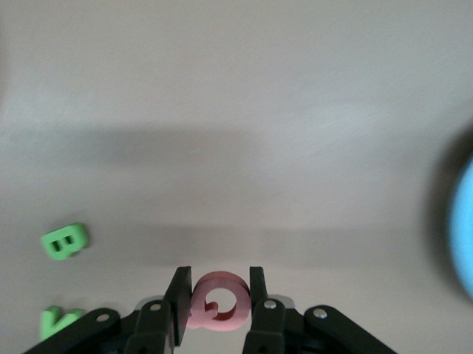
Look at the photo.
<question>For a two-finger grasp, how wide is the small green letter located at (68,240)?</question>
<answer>Close to 2.3 cm.</answer>
